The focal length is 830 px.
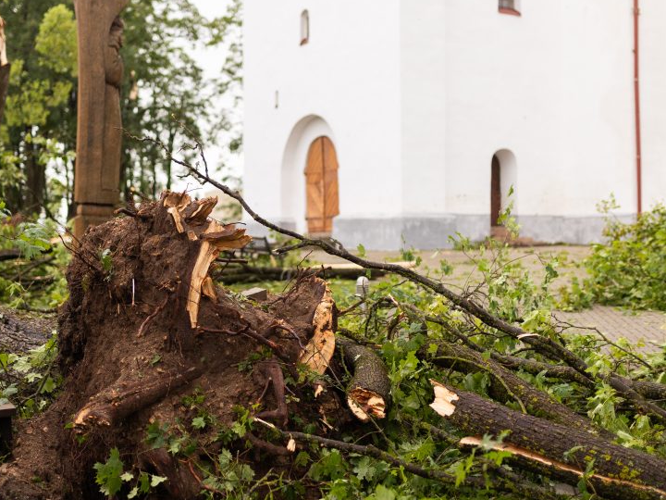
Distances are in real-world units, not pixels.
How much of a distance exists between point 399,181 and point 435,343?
12.6 meters

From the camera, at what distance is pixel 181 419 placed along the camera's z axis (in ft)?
10.2

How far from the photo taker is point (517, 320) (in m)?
4.43

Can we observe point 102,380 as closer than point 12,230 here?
Yes

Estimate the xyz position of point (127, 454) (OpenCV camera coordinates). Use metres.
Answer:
(-0.78, 0.78, 3.11)

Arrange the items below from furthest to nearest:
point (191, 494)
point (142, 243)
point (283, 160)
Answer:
point (283, 160)
point (142, 243)
point (191, 494)

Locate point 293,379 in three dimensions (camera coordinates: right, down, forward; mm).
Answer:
(-160, 526, 3359)

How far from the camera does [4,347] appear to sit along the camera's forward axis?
4.48 m

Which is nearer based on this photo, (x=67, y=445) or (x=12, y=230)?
(x=67, y=445)

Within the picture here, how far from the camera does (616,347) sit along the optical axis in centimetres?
423

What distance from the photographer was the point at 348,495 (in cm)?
301

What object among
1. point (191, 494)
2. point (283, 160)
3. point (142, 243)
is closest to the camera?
point (191, 494)

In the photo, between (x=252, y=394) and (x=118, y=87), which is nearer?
(x=252, y=394)

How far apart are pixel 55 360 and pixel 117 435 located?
1.13m

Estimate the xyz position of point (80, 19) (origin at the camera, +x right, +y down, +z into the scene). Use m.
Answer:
(-2.40, -2.18, 7.80)

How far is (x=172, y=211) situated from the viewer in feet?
11.8

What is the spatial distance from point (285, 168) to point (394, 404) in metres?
16.5

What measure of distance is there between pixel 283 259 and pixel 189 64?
21.7 metres

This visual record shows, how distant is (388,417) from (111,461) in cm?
111

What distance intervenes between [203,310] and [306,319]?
511 millimetres

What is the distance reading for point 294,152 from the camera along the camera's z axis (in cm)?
1971

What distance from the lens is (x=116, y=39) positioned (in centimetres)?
795

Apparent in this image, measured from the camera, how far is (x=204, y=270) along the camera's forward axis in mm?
3374
